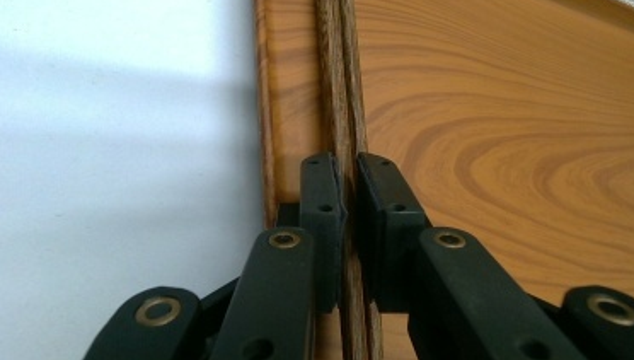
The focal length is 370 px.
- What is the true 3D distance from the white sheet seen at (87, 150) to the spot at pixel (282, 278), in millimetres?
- Around 69 mm
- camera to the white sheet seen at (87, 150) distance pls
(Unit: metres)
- Around 0.097 m
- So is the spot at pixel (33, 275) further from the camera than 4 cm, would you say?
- Yes
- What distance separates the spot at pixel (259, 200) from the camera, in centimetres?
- Around 11.1 cm
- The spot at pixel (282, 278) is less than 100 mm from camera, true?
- Yes
